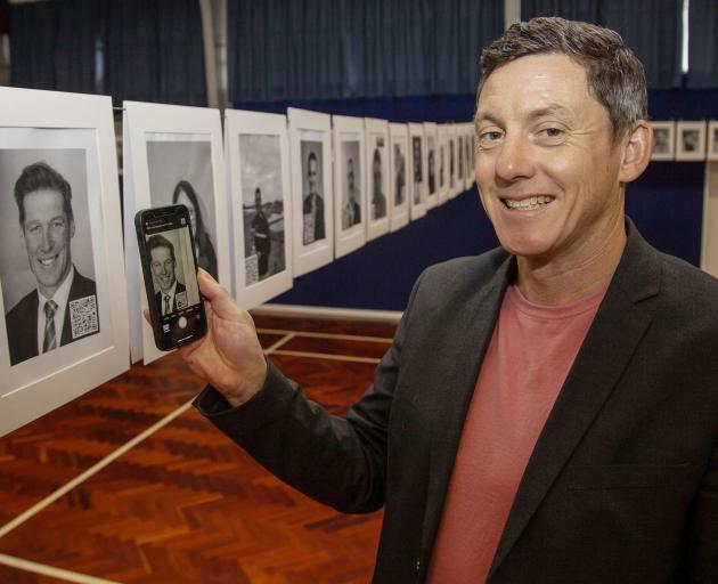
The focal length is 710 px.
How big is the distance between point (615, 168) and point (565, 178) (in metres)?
0.13

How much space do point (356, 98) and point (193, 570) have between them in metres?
6.65

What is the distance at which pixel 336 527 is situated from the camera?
3.94 m

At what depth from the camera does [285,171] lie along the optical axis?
2447 millimetres

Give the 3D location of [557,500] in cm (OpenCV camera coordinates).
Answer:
(33, 34, 116)

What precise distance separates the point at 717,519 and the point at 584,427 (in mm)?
246

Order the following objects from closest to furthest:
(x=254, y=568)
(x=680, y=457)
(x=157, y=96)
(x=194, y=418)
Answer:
(x=680, y=457) < (x=254, y=568) < (x=194, y=418) < (x=157, y=96)

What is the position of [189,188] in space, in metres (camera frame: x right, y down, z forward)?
(-0.43, -0.26, 1.80)

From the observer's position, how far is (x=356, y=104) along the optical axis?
354 inches

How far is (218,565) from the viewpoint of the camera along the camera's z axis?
3.56m

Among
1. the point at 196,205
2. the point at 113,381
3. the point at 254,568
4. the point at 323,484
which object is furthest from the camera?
the point at 113,381

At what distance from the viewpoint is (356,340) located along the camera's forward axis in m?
8.23

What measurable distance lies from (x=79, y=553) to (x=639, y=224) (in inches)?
278

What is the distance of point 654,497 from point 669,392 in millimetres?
169

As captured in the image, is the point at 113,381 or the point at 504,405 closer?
the point at 504,405

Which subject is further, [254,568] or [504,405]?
[254,568]

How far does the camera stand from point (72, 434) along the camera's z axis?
543 cm

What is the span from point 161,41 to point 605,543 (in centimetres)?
934

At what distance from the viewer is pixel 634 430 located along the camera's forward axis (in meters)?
1.15

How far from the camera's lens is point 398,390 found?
4.63 feet

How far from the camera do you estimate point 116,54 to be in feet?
31.0

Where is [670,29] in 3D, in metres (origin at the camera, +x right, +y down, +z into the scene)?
(3.31, -2.79, 7.56)
